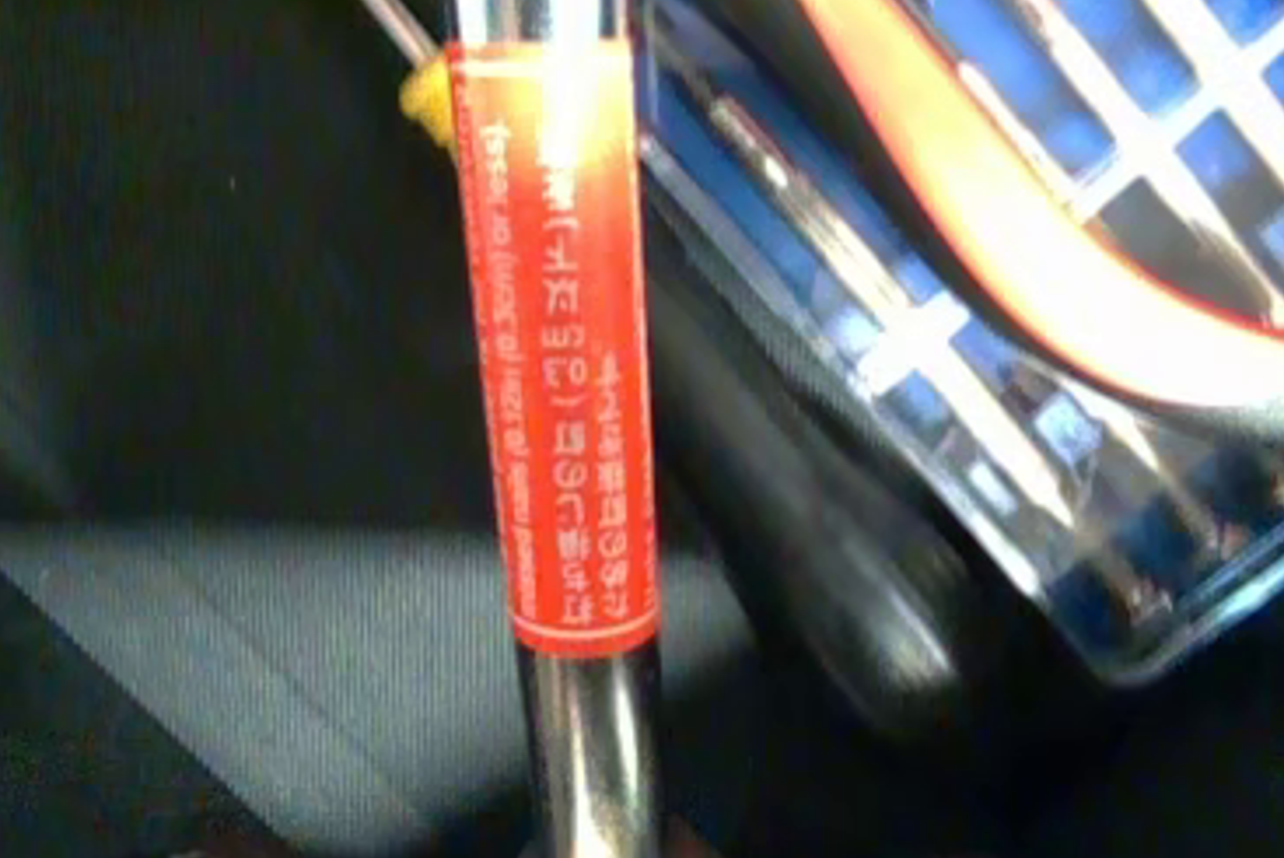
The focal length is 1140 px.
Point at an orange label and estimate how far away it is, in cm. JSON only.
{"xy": [547, 120], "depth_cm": 5.8}
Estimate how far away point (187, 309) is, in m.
0.132
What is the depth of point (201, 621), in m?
0.142
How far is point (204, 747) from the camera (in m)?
0.147
